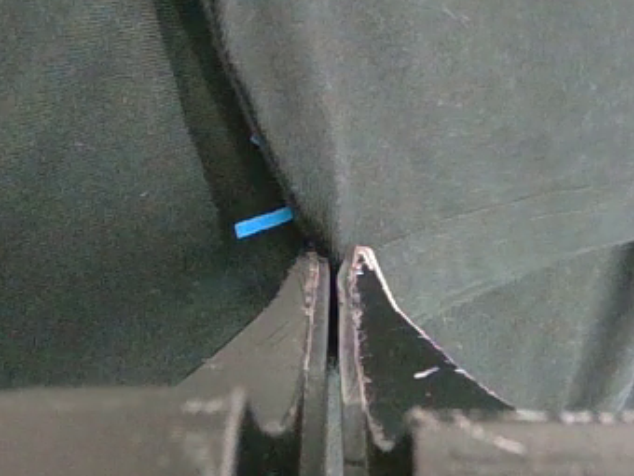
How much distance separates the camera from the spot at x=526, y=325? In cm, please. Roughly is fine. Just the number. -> 23
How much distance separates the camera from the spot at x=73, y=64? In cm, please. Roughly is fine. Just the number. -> 11
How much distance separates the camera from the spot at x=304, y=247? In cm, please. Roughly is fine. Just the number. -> 16
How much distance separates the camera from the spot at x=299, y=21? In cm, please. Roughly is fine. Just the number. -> 14
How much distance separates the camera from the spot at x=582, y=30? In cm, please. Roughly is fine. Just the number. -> 20
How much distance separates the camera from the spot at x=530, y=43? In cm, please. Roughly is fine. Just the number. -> 19
